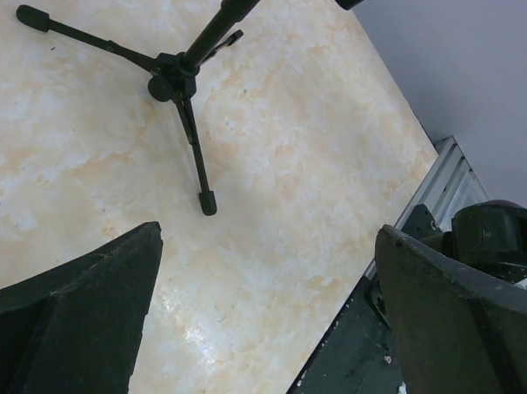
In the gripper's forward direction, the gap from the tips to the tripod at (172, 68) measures 19cm.
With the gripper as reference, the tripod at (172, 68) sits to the left.
